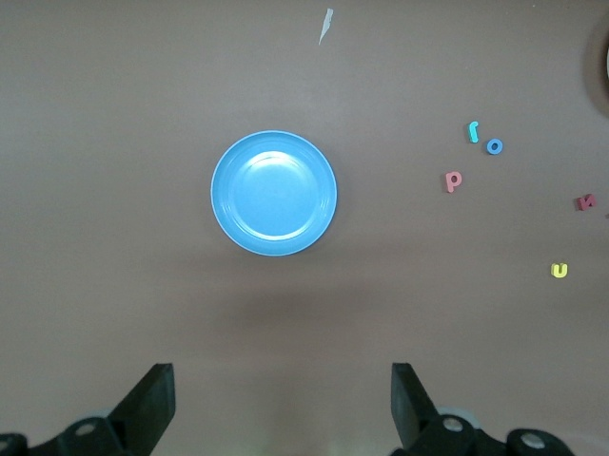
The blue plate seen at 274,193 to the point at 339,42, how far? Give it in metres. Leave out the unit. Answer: 0.254
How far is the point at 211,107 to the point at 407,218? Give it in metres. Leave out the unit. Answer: 0.364
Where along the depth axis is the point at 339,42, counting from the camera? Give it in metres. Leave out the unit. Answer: 0.565
